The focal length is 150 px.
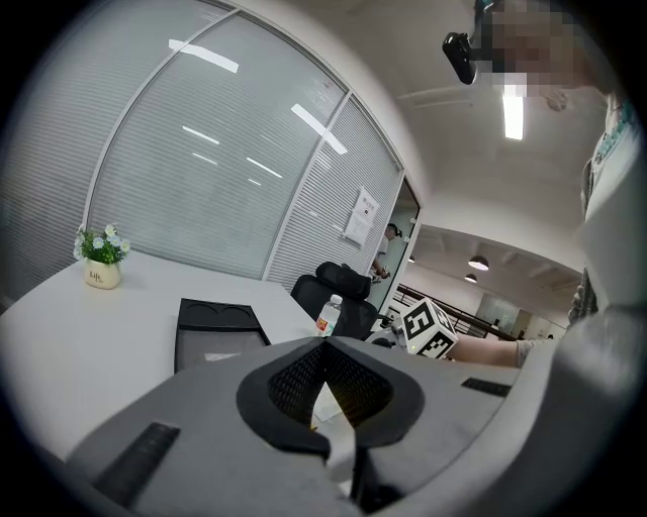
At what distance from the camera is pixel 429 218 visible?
2.274 meters

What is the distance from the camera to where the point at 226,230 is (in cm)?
78.1

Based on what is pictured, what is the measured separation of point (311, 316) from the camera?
34.33 inches

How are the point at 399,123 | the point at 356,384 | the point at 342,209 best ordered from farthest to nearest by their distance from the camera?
the point at 399,123
the point at 342,209
the point at 356,384

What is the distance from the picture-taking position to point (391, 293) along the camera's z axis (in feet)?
7.501

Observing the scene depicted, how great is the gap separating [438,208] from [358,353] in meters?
3.052

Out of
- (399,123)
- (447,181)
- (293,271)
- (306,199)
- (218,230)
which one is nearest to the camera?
(218,230)

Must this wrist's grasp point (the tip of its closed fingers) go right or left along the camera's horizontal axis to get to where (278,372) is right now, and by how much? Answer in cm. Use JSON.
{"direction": "left", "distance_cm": 2.9}

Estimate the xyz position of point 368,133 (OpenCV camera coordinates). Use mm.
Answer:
(425, -1193, 1187)

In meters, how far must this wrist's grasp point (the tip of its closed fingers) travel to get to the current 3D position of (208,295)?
0.628

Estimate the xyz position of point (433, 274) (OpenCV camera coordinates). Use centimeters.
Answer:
(336.7, 48.4, 411.2)

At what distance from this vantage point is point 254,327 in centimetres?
36.1

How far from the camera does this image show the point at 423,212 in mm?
2291

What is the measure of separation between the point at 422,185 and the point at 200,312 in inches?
110.36

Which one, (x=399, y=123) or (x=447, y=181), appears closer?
(x=399, y=123)

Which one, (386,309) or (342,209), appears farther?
(386,309)

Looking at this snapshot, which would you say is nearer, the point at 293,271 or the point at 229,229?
the point at 229,229

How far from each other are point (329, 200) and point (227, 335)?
3.584 feet

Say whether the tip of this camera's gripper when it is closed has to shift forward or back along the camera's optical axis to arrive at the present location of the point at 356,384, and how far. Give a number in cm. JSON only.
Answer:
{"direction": "back", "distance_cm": 3.9}

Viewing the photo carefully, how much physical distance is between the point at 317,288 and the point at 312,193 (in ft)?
2.190

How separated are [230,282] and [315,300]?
0.494 m

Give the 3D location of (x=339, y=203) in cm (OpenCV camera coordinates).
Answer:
(12.6, -45.7, 121.6)

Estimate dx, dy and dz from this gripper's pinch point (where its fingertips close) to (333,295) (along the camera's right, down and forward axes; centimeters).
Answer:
(2.5, 8.1, 43.3)

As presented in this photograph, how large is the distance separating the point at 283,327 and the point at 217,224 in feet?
2.167

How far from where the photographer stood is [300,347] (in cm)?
8.9

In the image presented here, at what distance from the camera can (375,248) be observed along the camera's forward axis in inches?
67.94

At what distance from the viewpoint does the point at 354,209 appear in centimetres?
131.8
